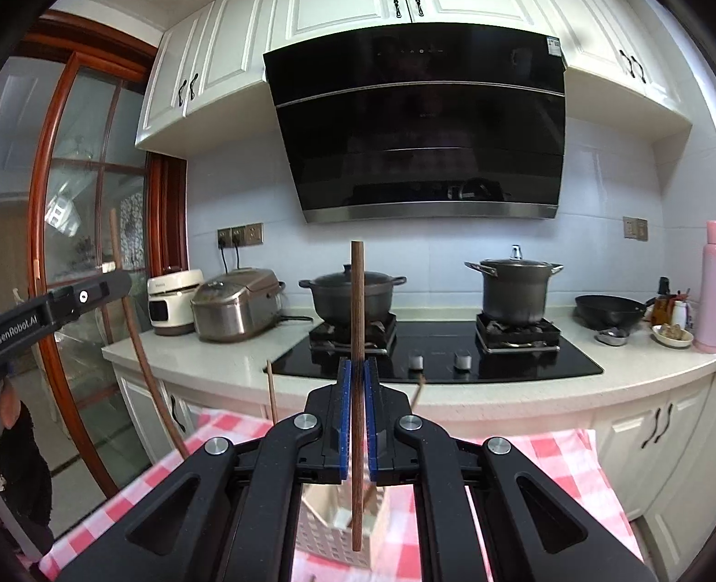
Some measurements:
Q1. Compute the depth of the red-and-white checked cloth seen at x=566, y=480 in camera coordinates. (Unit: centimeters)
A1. Approximately 28.9 centimeters

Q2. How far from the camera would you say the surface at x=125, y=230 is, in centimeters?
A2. Approximately 102.6 centimeters

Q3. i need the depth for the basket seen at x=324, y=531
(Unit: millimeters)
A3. Approximately 214 millimeters

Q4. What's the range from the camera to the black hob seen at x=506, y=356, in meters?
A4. Approximately 0.610 meters

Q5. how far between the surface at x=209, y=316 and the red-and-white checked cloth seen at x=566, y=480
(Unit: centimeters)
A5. Approximately 99.1 centimeters

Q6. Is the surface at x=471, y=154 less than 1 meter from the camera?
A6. Yes

